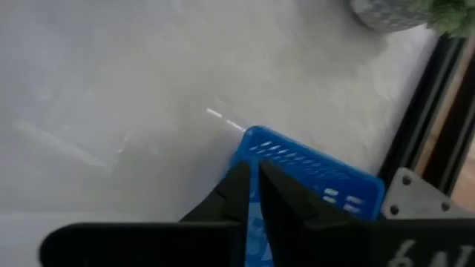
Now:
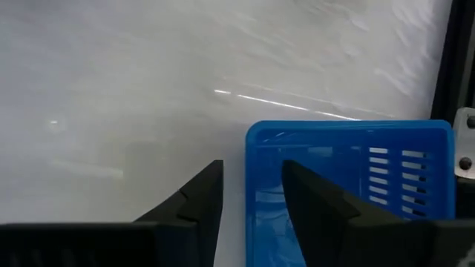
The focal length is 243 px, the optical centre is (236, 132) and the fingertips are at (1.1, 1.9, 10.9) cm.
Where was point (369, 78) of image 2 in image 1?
[343, 125]
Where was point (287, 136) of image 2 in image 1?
[270, 148]
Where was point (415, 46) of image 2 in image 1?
[383, 113]
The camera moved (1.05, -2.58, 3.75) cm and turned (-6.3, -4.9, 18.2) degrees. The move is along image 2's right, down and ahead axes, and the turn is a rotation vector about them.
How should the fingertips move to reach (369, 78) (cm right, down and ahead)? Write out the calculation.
In image 1: (343, 125)
Lens distortion: small
With the camera's turn undone = (343, 125) rotated by (6.3, 4.9, -18.2) degrees = (358, 59)
Disparity in y = 59 − 78 = -19 px
Pixels from centre = 59 − 132 = -73 px
Depth = (focal length × move down − pixels from centre × move ahead) / disparity = (243 × (-2.58) − (-73) × 3.75) / (-19) = (-626.94 − (-273.75)) / (-19) = -353.19 / (-19) = 18.6 cm
Right of the camera ≈ 10.4 cm
Down from the camera ≈ -4.2 cm
Offset = (right, down, depth) − fingertips = (10.4, -4.2, 18.6) − (1.1, 1.9, 10.9) = (9.3, -6.1, 7.7) cm
Between the fingers? no
